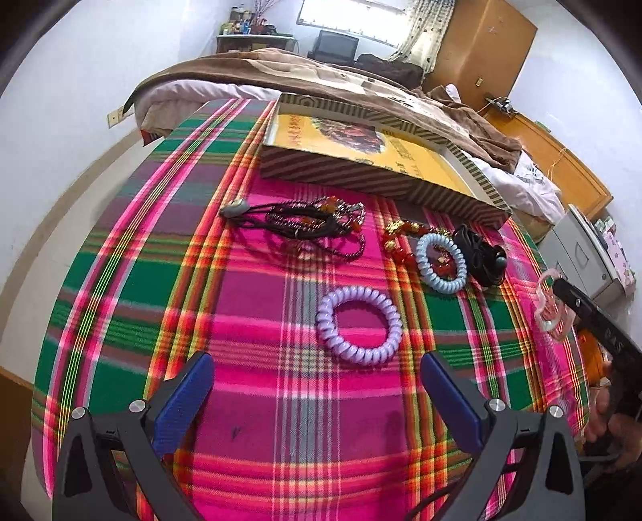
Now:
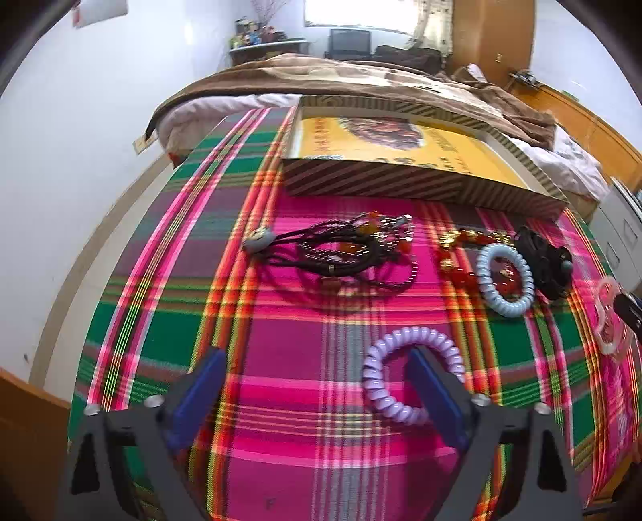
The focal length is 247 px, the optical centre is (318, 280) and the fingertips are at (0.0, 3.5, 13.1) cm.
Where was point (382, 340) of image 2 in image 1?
[334, 292]
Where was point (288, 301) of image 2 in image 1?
[256, 259]
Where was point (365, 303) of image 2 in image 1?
[319, 266]
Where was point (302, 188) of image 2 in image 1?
[274, 172]
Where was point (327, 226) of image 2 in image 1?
[293, 204]
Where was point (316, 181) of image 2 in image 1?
[286, 167]
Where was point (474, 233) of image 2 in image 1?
[417, 225]
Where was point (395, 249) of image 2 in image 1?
[348, 226]
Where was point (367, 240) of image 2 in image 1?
[326, 216]
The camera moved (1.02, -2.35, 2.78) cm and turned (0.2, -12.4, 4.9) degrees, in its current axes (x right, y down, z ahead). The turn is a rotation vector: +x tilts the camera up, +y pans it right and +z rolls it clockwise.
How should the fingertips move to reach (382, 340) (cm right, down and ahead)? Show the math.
Match in image 1: (334, 292)
Lens distortion: small
With the camera's turn undone = (334, 292) rotated by (-0.2, 12.4, -4.9) degrees = (390, 290)
Parallax in y = 290 − 340 = -50 px
Pixels from centre = 290 − 280 = 10 px
Depth = (focal length × move down − pixels from centre × move ahead) ÷ parallax = (247 × (-2.35) − 10 × 2.78) ÷ (-50) = (-580.45 − 27.8) ÷ (-50) = -608.25 ÷ (-50) = 12.2 cm
Right of the camera ≈ 3.3 cm
Down from the camera ≈ 3.1 cm
From the fingertips = (right, down, depth) − fingertips = (3.3, 3.1, 12.2) − (0.0, 3.5, 13.1) = (3.3, -0.4, -0.9) cm
Between the fingers? maybe
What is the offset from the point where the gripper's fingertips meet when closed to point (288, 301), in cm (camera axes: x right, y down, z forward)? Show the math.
Match in image 1: (256, 259)
Lens distortion: small
With the camera's turn undone = (256, 259) rotated by (-0.2, 12.4, -4.9) degrees = (309, 263)
Parallax in y = 263 − 301 = -38 px
Pixels from centre = 263 − 280 = -17 px
Depth = (focal length × move down − pixels from centre × move ahead) ÷ parallax = (247 × (-2.35) − (-17) × 2.78) ÷ (-38) = (-580.45 − (-47.26)) ÷ (-38) = -533.19 ÷ (-38) = 14.0 cm
Right of the camera = (x − centre x) × depth ÷ focal length = (288 − 318) × 14.0 ÷ 247 = -1.7 cm
Down from the camera = (y − centre y) × depth ÷ focal length = (301 − 280) × 14.0 ÷ 247 = 1.2 cm
From the fingertips = (right, down, depth) − fingertips = (-1.7, 1.2, 14.0) − (0.0, 3.5, 13.1) = (-1.7, -2.3, 0.9) cm
Between the fingers? no
